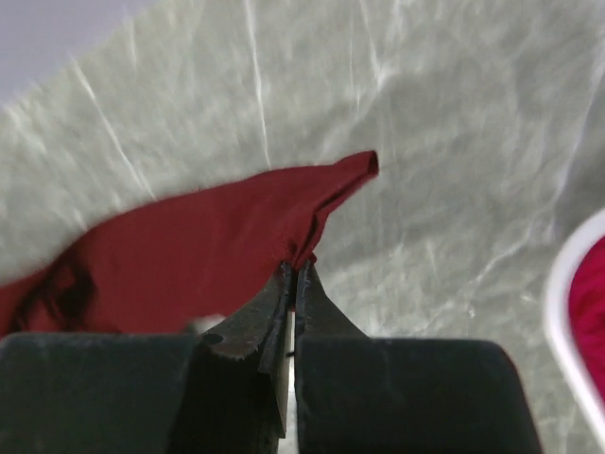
Prompt: Using depth, how far is pixel (x=163, y=426) from pixel (x=428, y=164)? [cm] No need to be exact.
Response: 33 cm

Prompt: Using depth, how far is pixel (x=455, y=379) from pixel (x=340, y=210)? [cm] No need to be exact.
Response: 33 cm

Prompt: Using depth, how far is pixel (x=27, y=178) from pixel (x=565, y=427)? [cm] No need to be exact.
Response: 64 cm

Prompt: Guess how far pixel (x=336, y=137) is from the lens. [cm] No need to be exact.
Response: 35 cm

Prompt: Which has the larger depth value, pixel (x=163, y=426) or pixel (x=565, y=427)?
Response: Pixel (x=565, y=427)

Prompt: What depth would a depth sensor at the camera report for pixel (x=340, y=210)? [cm] No need to be exact.
Response: 36 cm

